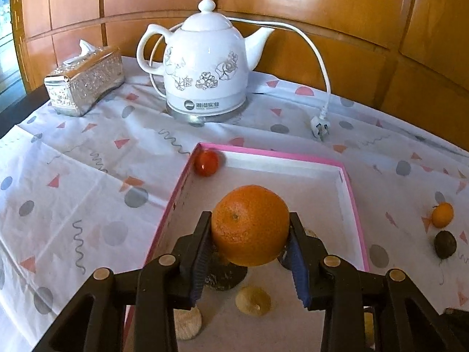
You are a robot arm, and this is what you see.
**Seen from the camera, does the pink-rimmed box at (x=317, y=194) appear closer or farther than the orange at (x=250, y=225)?**
Farther

**is the cloth at (x=68, y=196) farther from the camera than the orange at (x=250, y=225) or closer? one word please**
Farther

**Based on the photo, is the orange at (x=250, y=225) too wide to grip with fingers that open to 6 cm? Answer yes or no.**
No

**With the pink-rimmed box at (x=317, y=194) as the reference, is the cloth at (x=68, y=196) to its left or right in the image?**
Left

**which way does the cloth at (x=68, y=196) need to move to get to the orange at (x=250, y=225)? left or right?**
Right

